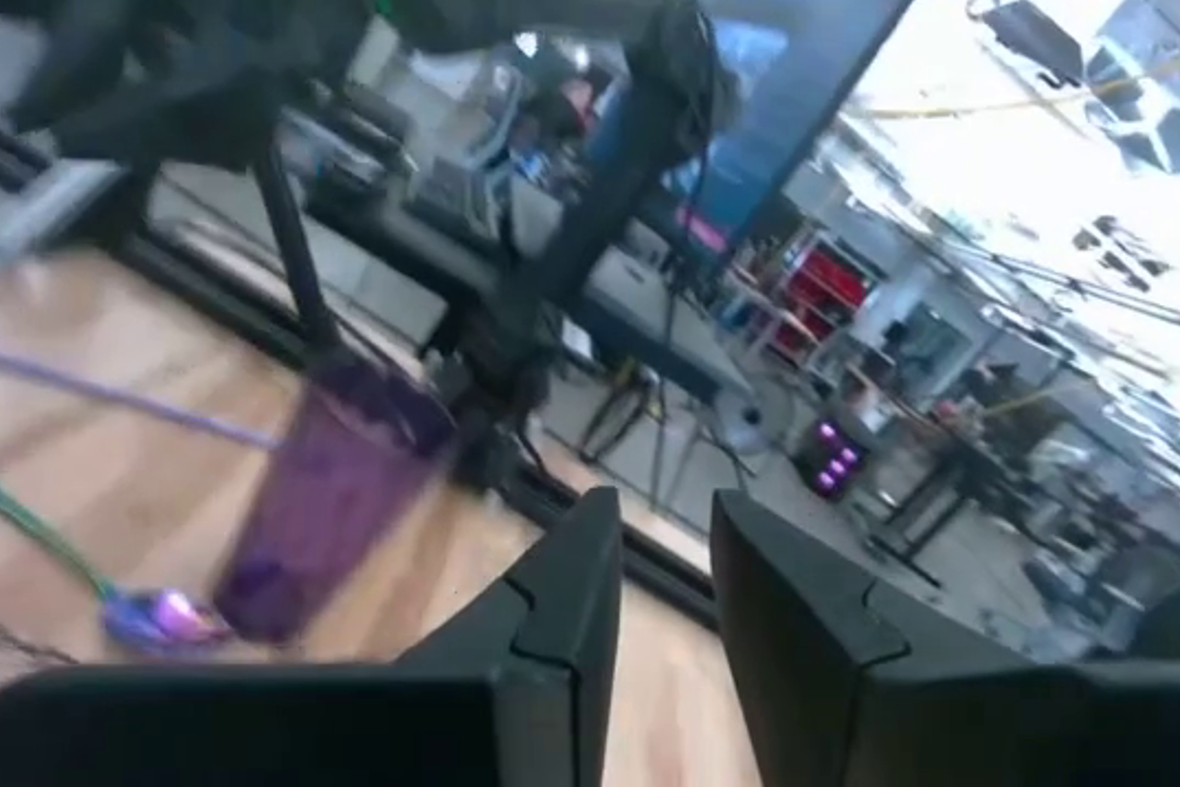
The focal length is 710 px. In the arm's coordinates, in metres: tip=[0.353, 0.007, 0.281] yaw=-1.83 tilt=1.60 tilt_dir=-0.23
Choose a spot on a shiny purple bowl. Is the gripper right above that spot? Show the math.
Shiny purple bowl: at (161, 618)
Where the gripper would land: below the image
Error right in the image: about -0.092 m
Error up in the image: about 0.213 m
Image right, in the arm's axes = (cos(yaw), sin(yaw)) = (cos(-1.83), sin(-1.83)) = (-0.256, -0.967)
Image up, in the arm's axes = (-sin(yaw), cos(yaw)) = (0.967, -0.256)
Move = error right * image right + error up * image up = -0.092 * (-0.256, -0.967) + 0.213 * (0.967, -0.256) = (0.230, 0.034) m
Goal = tip + move = (0.353, 0.007) + (0.230, 0.034) = (0.583, 0.041) m
Distance to move = sqrt(0.230^2 + 0.034^2) = 0.232 m
Lined up (within 0.02 m)? 0.232 >= 0.02, so no
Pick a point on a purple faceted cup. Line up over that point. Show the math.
Purple faceted cup: at (337, 491)
Where the gripper would land: below the image
Error right in the image: about -0.053 m
Error up in the image: about 0.224 m
Image right, in the arm's axes = (cos(yaw), sin(yaw)) = (cos(-1.83), sin(-1.83)) = (-0.256, -0.967)
Image up, in the arm's axes = (-sin(yaw), cos(yaw)) = (0.967, -0.256)
Move = error right * image right + error up * image up = -0.053 * (-0.256, -0.967) + 0.224 * (0.967, -0.256) = (0.230, -0.006) m
Goal = tip + move = (0.353, 0.007) + (0.230, -0.006) = (0.583, 0.001) m
Distance to move = sqrt(0.230^2 + (-0.006)^2) = 0.230 m
Lined up to begin with (within 0.02 m)? 0.230 >= 0.02, so no
